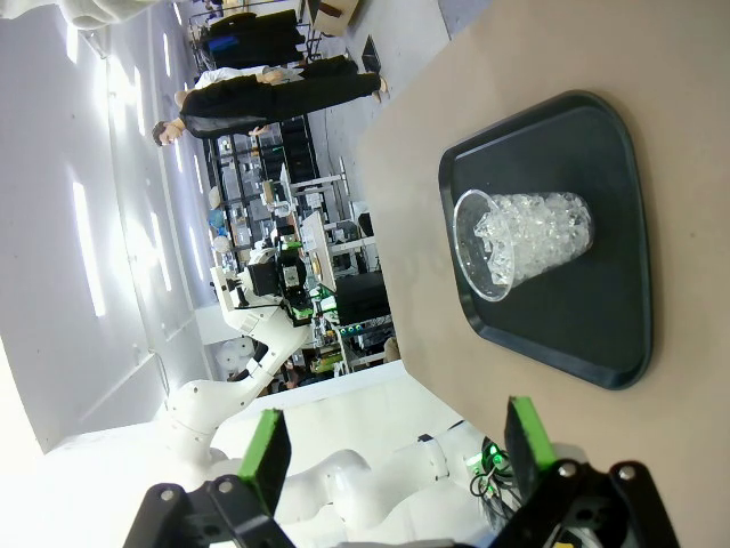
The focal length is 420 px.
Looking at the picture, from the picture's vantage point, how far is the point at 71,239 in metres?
2.756

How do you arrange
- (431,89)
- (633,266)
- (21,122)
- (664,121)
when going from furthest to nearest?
1. (21,122)
2. (431,89)
3. (633,266)
4. (664,121)

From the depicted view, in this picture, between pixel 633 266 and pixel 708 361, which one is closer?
pixel 708 361

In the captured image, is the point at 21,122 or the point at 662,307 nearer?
the point at 662,307

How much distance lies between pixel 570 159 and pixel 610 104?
0.281 ft

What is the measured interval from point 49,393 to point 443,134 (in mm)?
2845

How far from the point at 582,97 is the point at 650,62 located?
8.1 centimetres

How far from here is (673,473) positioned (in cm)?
28.2

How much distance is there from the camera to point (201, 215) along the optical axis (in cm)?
535.7

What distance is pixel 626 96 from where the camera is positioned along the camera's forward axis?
0.256 m

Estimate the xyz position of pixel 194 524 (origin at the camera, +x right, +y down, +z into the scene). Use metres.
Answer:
(-0.041, 0.060, 0.088)

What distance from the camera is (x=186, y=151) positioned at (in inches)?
206.04

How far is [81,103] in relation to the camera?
2946mm

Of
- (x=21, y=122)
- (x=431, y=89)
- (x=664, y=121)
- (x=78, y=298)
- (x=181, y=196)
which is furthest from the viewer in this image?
(x=181, y=196)

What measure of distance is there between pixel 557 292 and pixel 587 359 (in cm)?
8.6

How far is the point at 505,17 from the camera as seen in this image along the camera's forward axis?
368mm

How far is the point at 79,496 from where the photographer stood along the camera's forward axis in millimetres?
978

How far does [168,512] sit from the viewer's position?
83 millimetres

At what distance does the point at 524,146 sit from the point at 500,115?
0.061 metres

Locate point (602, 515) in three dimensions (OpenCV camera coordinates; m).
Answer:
(0.062, 0.057, 0.080)

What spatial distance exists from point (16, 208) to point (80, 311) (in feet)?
3.245

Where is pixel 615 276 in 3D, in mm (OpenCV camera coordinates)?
(243, -10, 337)
